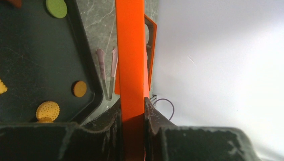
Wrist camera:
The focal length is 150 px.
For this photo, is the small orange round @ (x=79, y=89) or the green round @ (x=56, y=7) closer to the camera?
The green round
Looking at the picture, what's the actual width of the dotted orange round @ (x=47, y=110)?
About 4.6 centimetres
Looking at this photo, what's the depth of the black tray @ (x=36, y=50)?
About 28.8 centimetres
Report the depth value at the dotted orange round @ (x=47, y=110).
About 31.2 centimetres
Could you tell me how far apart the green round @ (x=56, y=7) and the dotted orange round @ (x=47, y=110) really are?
About 22.1 centimetres
